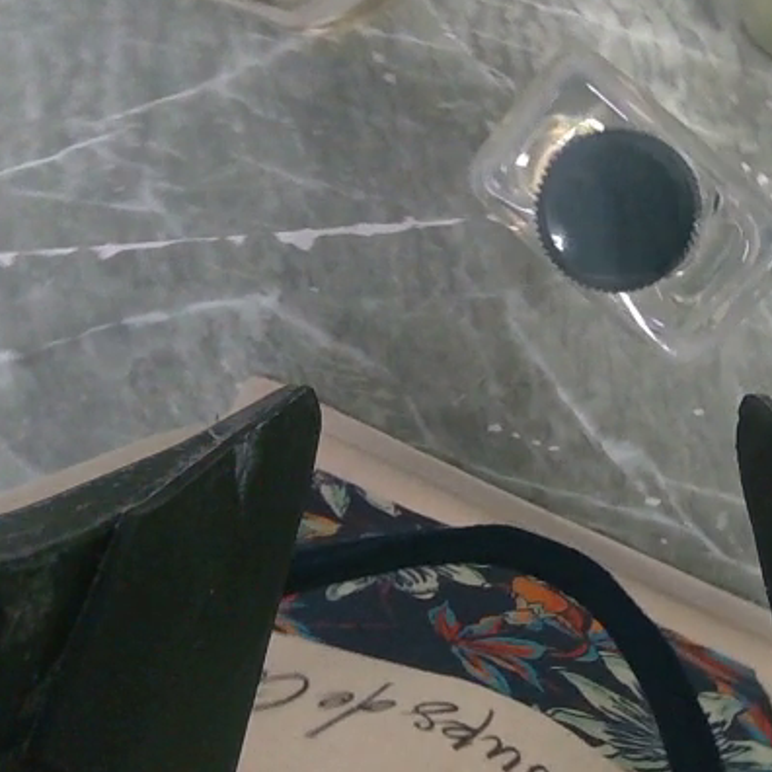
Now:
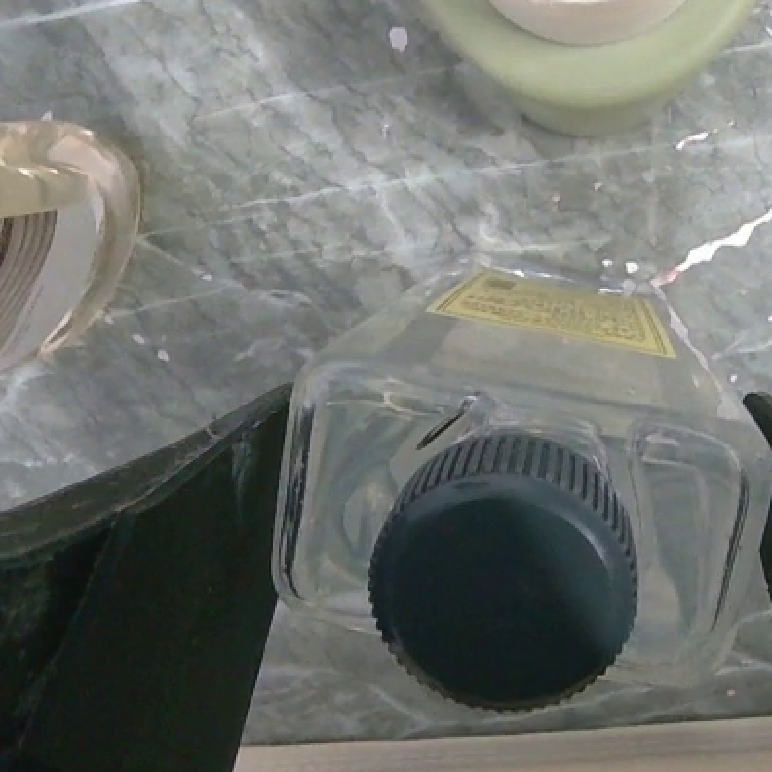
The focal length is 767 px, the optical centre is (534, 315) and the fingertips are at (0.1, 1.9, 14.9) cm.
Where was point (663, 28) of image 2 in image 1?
out of view
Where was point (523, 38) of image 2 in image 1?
out of view
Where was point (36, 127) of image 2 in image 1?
out of view
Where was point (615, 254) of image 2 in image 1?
[755, 163]
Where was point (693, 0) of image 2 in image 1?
out of view
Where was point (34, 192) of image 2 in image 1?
out of view
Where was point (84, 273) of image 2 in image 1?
out of view
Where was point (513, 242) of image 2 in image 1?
[685, 117]
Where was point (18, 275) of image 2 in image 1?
out of view
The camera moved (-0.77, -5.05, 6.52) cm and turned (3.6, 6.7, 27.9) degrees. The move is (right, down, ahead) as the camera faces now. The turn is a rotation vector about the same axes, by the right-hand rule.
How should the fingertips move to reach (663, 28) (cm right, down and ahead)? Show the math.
In image 1: out of view, so can't triangulate
Depth by eye: about 13.5 cm
Right of the camera = (x - centre x) * depth / focal length = (663 - 534) * 13.5 / 767 = 2.3 cm
Down from the camera = (y - centre y) * depth / focal length = (28 - 315) * 13.5 / 767 = -5.1 cm
From the fingertips = (right, down, depth) - fingertips = (2.3, -5.1, 13.5) - (0.1, 1.9, 14.9) = (2.2, -7.0, -1.4) cm
Between the fingers? no
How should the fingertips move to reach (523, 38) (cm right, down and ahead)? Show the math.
In image 1: out of view, so can't triangulate
Depth by eye: about 13.9 cm
Right of the camera = (x - centre x) * depth / focal length = (523 - 534) * 13.9 / 767 = -0.2 cm
Down from the camera = (y - centre y) * depth / focal length = (38 - 315) * 13.9 / 767 = -5.0 cm
From the fingertips = (right, down, depth) - fingertips = (-0.2, -5.0, 13.9) - (0.1, 1.9, 14.9) = (-0.3, -6.9, -1.0) cm
Between the fingers? no
